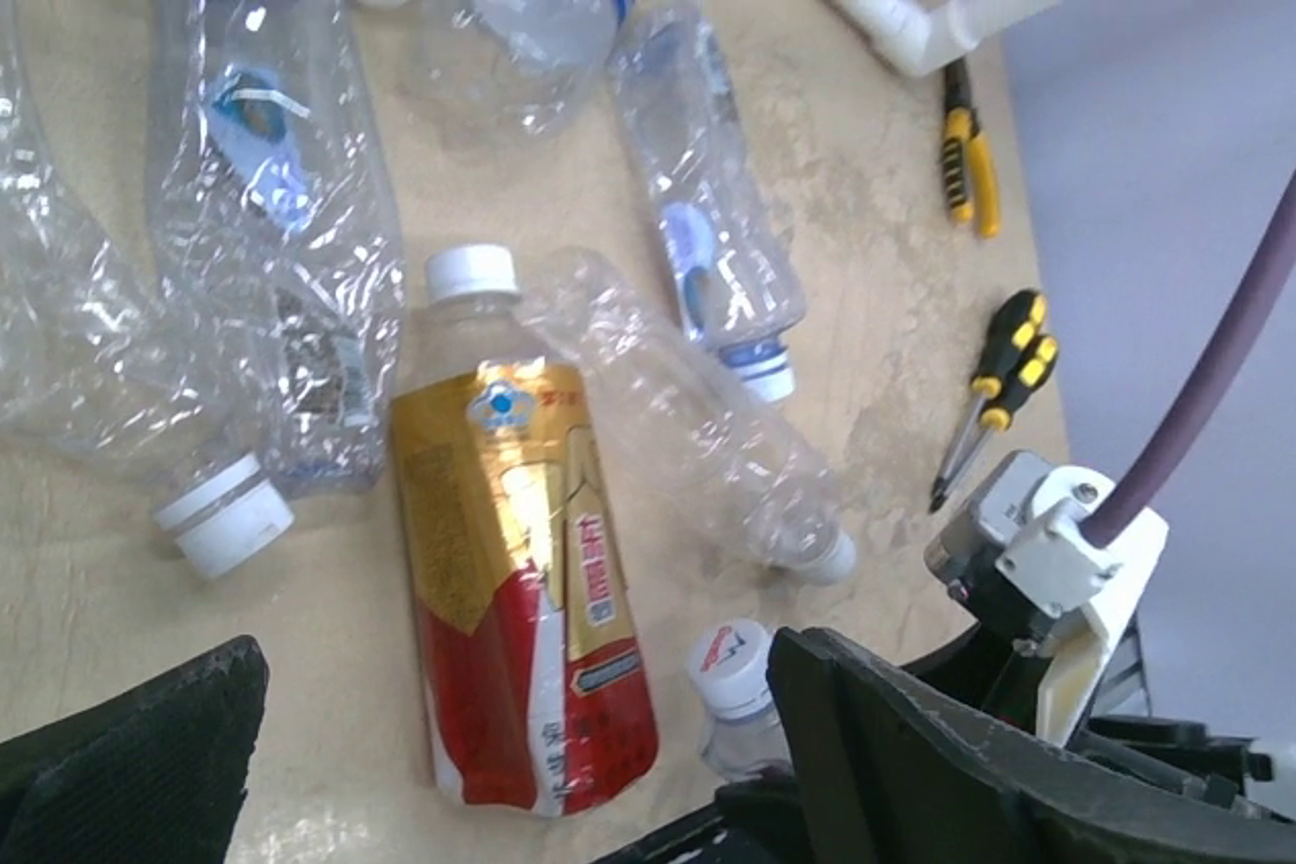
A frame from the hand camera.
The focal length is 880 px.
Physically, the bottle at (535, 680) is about 18.2 cm in length.
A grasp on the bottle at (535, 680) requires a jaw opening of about 6.6 cm.
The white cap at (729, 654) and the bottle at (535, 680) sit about 7.3 cm from each other.
